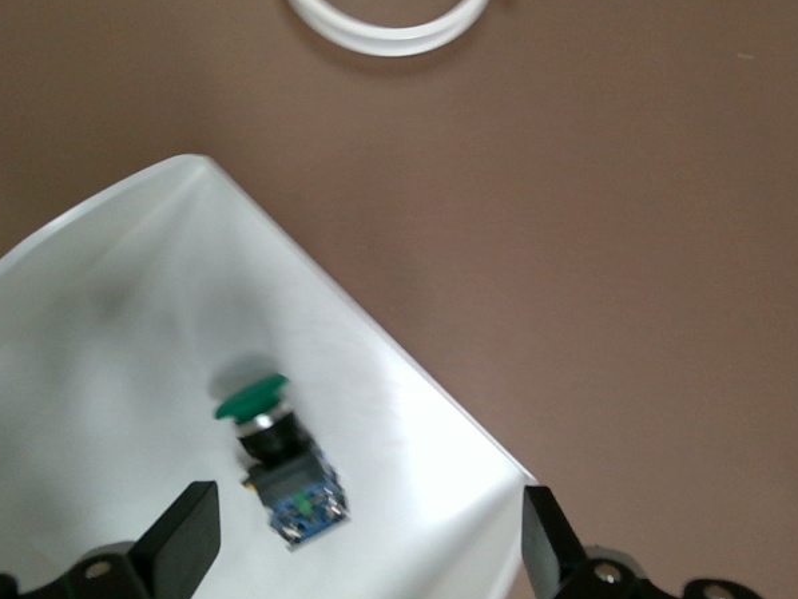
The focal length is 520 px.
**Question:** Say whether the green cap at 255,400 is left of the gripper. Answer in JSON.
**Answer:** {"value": true}

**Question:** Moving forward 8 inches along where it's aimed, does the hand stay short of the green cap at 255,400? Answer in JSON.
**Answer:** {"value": false}

